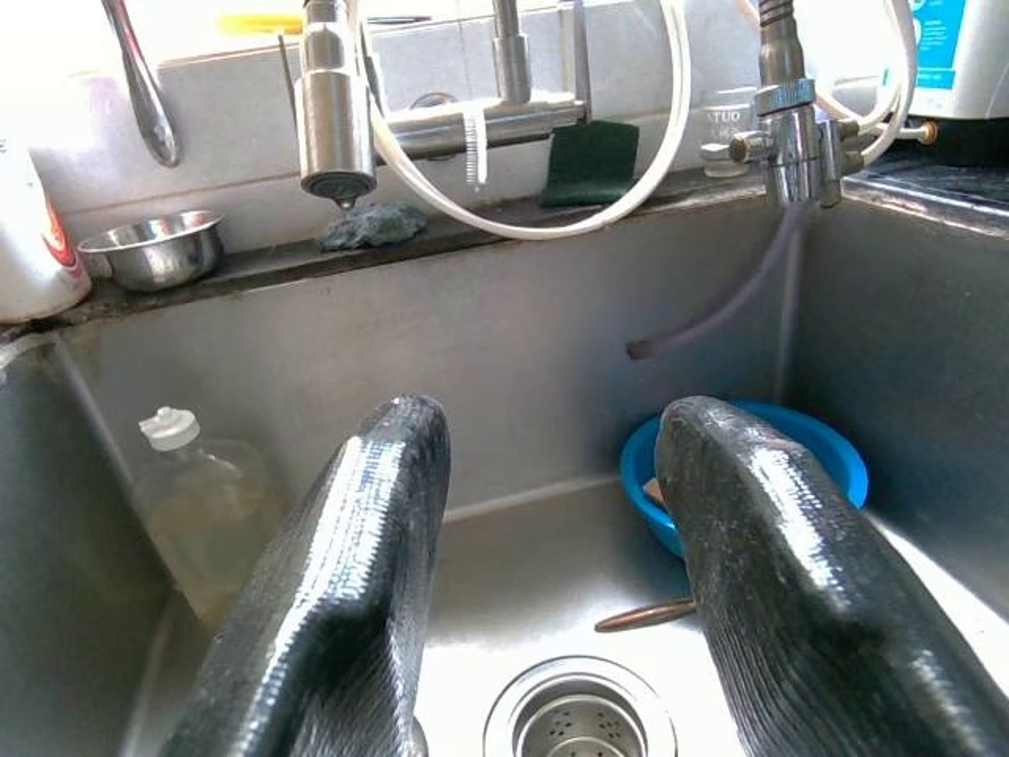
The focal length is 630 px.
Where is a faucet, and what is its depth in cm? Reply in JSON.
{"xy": [335, 103], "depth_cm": 19.6}
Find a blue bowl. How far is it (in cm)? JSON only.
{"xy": [836, 453], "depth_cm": 45.3}
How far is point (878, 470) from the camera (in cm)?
44.3
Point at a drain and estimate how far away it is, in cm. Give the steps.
Pixel: (573, 705)
Endpoints: (494, 707), (661, 707)
Size in the image = 661 - 494 = 167 px
Real size ≈ 9.9 cm
Distance from the camera = focal length × real size / size in the image = 630 × 9.9 / 167 = 37.3 cm
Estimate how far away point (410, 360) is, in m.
0.447
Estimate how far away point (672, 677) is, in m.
0.382
